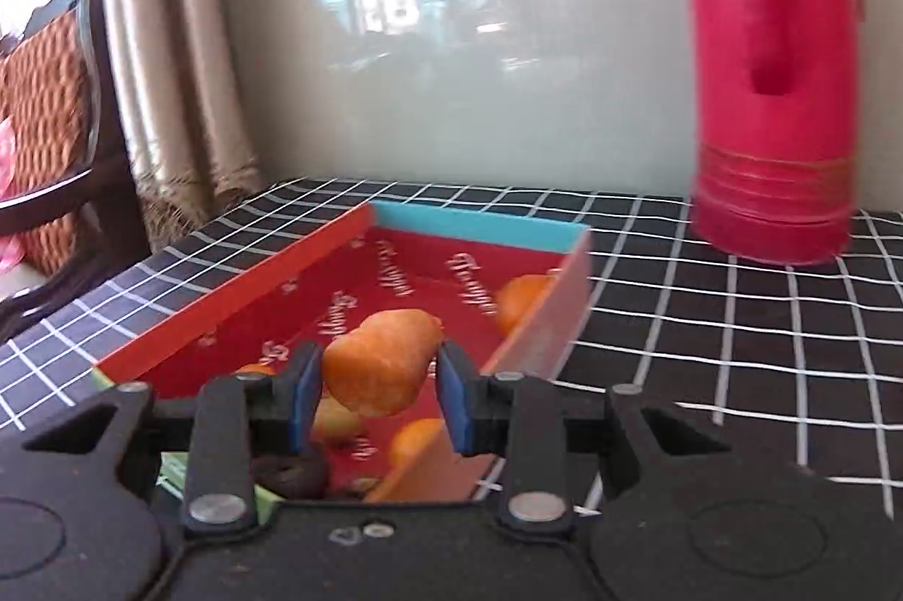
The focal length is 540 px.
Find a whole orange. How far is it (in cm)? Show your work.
Position in the image: (511, 301)
Edges: (497, 321), (535, 274)
Size in the image = √((535 − 497)² + (321 − 274)²) = 60 px
True size ≈ 3.4 cm
Depth = focal length × true size / size in the image = 540 × 3.4 / 60 = 30.6 cm
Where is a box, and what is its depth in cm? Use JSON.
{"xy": [386, 254], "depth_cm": 40.8}
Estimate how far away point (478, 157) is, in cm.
59.6
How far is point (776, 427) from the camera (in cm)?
19.2
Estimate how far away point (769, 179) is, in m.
0.31
